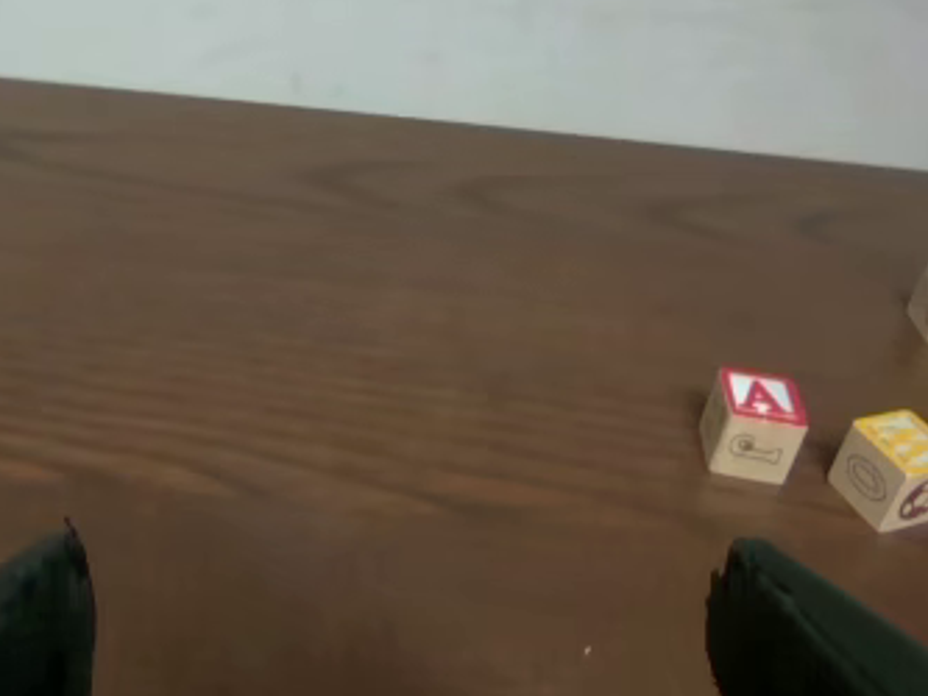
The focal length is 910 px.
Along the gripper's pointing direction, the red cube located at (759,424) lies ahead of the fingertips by 20.5 cm.
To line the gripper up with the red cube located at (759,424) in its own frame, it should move 13.2 cm right and 13.0 cm down.
